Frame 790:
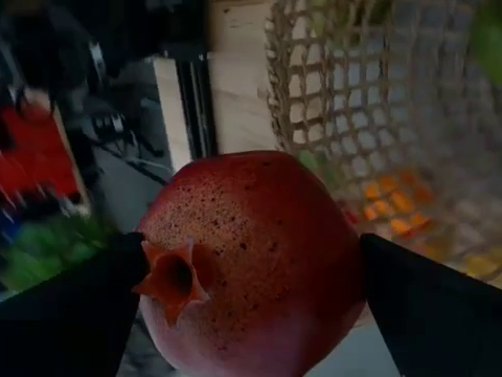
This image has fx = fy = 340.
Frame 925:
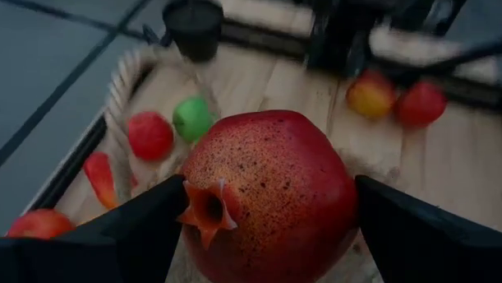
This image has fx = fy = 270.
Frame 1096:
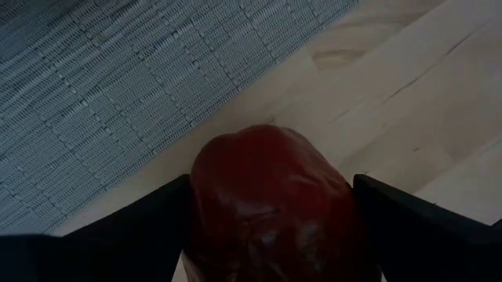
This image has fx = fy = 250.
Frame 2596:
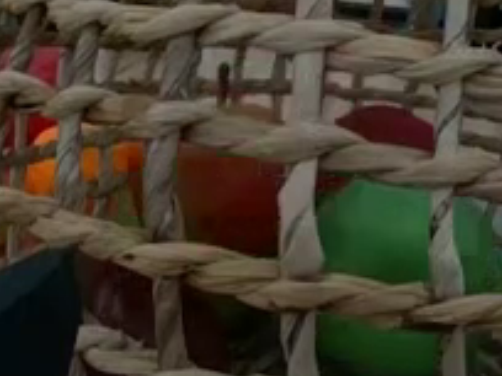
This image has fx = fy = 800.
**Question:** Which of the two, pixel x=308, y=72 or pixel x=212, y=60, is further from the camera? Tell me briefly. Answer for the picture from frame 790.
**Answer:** Pixel x=212, y=60, by depth.

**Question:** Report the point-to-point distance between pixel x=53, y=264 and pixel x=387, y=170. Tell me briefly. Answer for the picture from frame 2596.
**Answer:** Roughly 5.8 centimeters in a straight line.

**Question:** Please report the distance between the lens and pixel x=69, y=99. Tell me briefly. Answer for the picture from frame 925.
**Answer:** Maybe 167.8 centimeters.

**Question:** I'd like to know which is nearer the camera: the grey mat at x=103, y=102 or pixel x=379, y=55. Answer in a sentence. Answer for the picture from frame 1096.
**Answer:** The grey mat at x=103, y=102 is closest.

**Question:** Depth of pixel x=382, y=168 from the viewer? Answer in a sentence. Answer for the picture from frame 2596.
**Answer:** The camera is 13.2 centimeters from pixel x=382, y=168.

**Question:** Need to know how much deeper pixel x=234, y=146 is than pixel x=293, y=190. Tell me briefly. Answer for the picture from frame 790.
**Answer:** By about 56.0 centimeters.

